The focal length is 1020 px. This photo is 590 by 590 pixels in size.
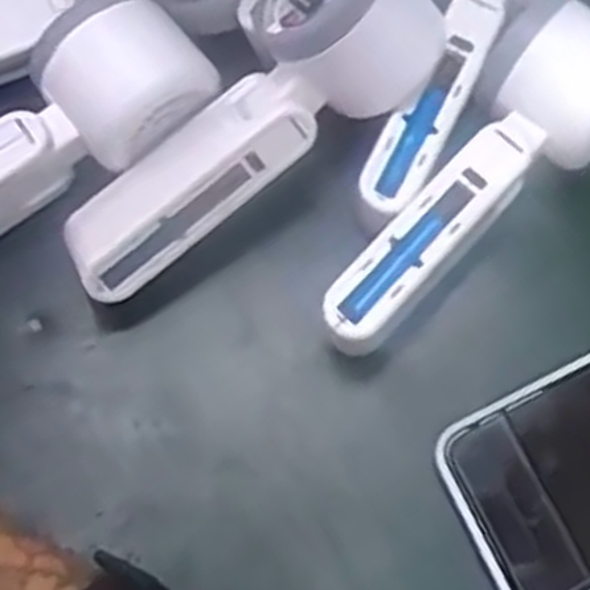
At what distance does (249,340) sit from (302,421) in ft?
0.12

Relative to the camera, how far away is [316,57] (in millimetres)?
375

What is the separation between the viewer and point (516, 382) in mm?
397

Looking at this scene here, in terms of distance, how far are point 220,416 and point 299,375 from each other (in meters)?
0.03

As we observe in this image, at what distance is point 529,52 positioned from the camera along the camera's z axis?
380mm

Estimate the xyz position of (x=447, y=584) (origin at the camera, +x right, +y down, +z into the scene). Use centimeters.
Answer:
(5.6, 10.2, 38.3)

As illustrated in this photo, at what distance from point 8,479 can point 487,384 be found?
0.18 m

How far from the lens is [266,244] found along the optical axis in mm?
417

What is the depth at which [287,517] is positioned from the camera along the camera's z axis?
0.39 metres

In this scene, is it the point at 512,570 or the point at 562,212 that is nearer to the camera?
the point at 512,570

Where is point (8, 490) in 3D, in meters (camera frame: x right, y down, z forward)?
(-0.103, 0.069, 0.401)

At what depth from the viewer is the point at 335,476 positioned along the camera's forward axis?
1.286 feet

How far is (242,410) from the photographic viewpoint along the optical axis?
403mm

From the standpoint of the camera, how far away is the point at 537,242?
0.42 m

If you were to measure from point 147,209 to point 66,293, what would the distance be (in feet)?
0.18

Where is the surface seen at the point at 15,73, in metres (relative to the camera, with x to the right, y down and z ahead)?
(-0.117, -0.093, 0.433)

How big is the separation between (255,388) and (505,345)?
0.323 feet

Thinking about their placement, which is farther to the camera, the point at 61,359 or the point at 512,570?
the point at 61,359

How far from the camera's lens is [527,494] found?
0.38 meters

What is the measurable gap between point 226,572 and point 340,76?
0.19m
